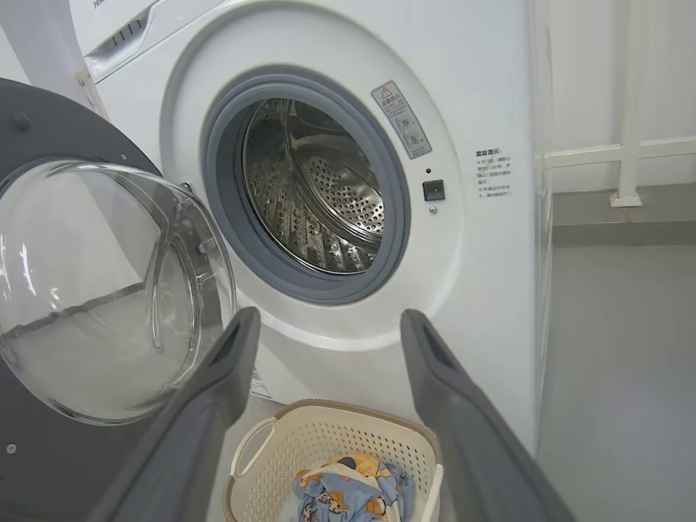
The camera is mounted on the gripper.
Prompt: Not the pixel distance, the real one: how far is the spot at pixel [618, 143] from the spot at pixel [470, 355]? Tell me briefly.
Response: The distance from the spot at pixel [618, 143] to the spot at pixel [470, 355] is 34.6 in.

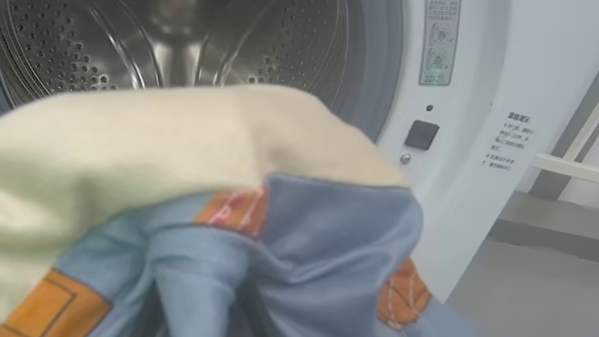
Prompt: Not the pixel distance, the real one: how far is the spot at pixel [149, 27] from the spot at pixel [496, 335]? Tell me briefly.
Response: The distance from the spot at pixel [149, 27] to the spot at pixel [496, 335] is 33.6 in.

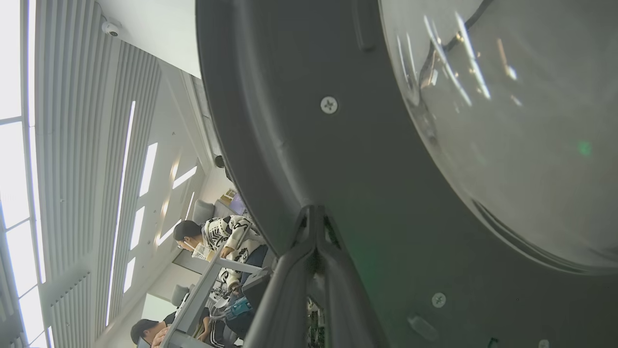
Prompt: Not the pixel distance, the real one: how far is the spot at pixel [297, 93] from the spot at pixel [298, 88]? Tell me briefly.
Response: The distance from the spot at pixel [297, 93] to the spot at pixel [298, 88] is 0.1 in.

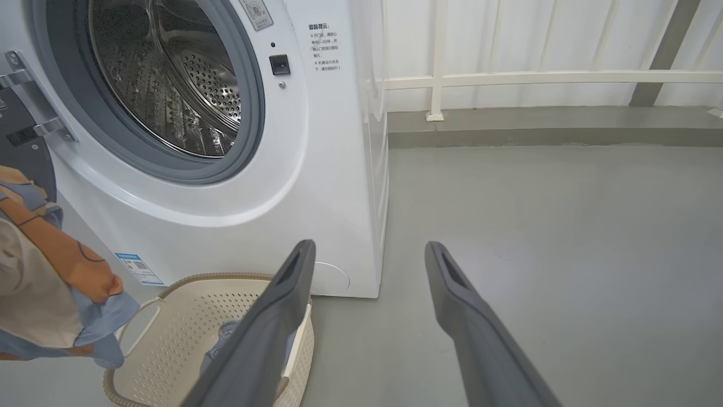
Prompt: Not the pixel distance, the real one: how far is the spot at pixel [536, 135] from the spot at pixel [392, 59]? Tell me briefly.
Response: The distance from the spot at pixel [536, 135] to the spot at pixel [392, 59] is 23.7 in.

